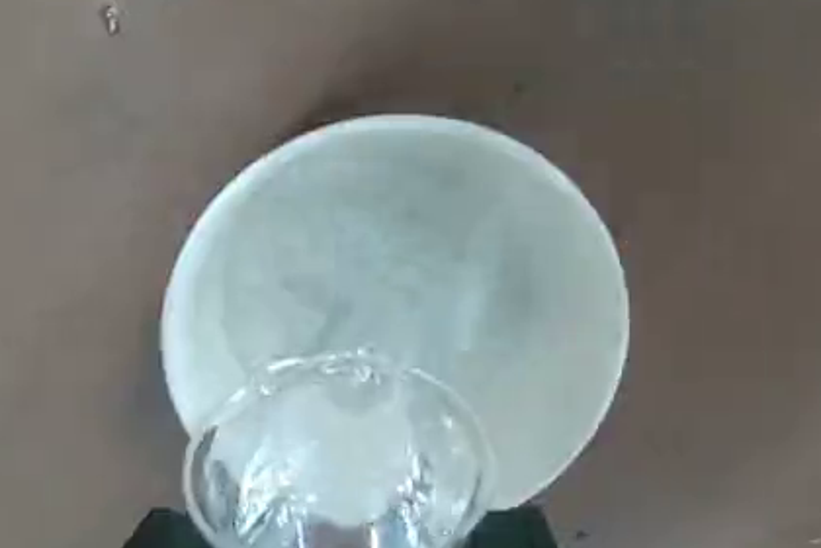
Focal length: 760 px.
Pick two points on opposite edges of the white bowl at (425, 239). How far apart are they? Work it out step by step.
True span ≈ 11.4 cm
Edge pixels: (186, 243), (627, 350)
Span in pixels = √((627 − 186)² + (350 − 243)²) = 454 px
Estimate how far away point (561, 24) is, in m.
0.212
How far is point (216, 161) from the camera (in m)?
0.218
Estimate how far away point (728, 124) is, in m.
0.226
